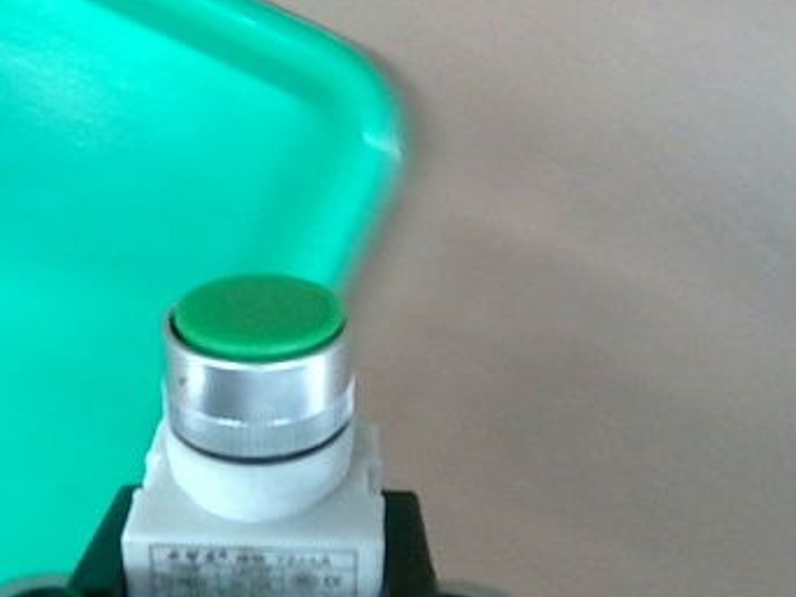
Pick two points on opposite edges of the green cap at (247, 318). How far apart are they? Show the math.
Actual size ≈ 2.4 cm
Endpoints: (172, 318), (342, 318)
Apparent size = 342 - 172 = 170 px
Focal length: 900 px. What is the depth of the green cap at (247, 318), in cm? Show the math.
Depth = focal length × actual size / apparent size = 900 × 2.4 / 170 = 12.7 cm
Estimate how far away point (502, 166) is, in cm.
26.4
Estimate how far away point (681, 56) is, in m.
0.253
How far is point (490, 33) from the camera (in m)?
0.255
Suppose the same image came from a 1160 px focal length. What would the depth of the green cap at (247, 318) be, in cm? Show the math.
Depth = focal length × actual size / apparent size = 1160 × 2.4 / 170 = 16.4 cm
